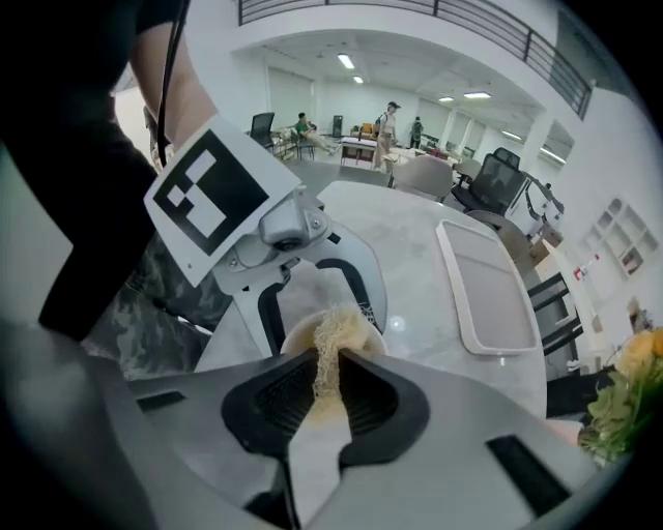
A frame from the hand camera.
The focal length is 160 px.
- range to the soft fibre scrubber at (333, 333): 12 cm
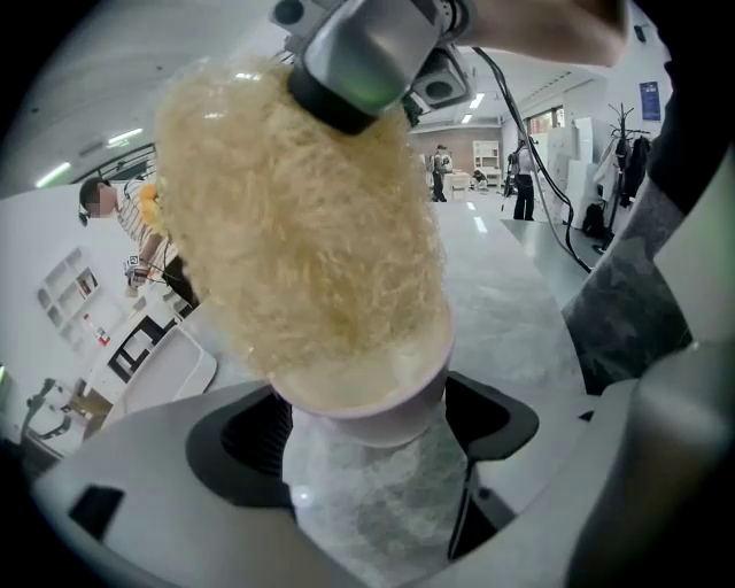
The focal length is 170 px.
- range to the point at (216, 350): 20 cm
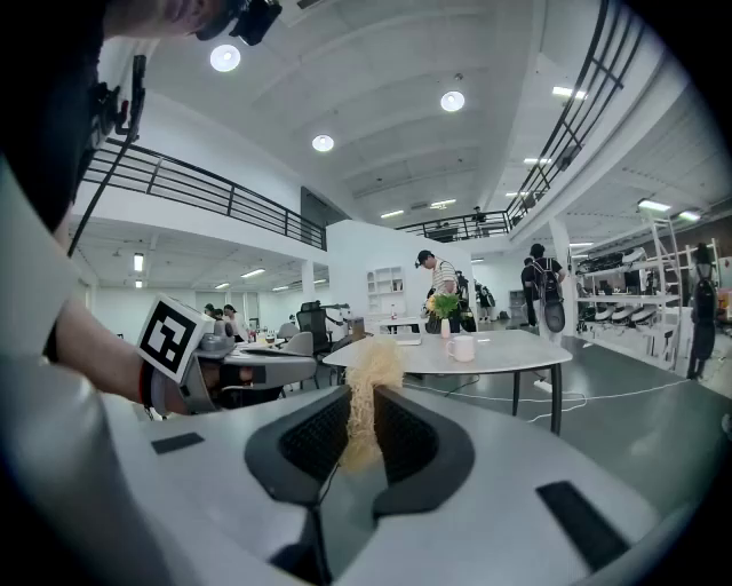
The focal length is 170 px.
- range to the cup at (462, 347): 62 cm
